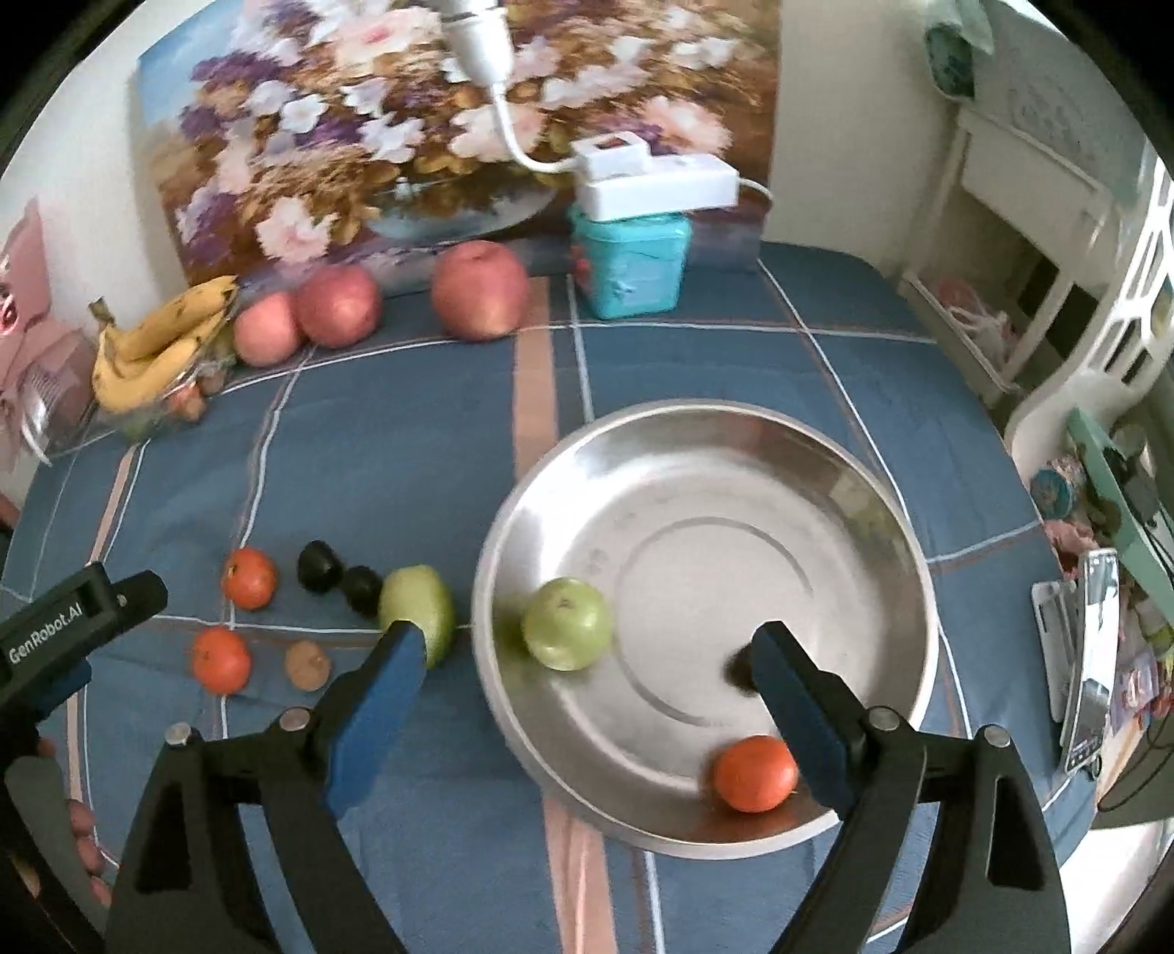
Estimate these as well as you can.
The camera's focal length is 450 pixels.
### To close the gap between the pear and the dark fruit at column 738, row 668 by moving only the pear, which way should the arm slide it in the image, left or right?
right

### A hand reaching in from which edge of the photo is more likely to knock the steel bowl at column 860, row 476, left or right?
right

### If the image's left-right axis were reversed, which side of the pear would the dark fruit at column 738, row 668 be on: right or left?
left

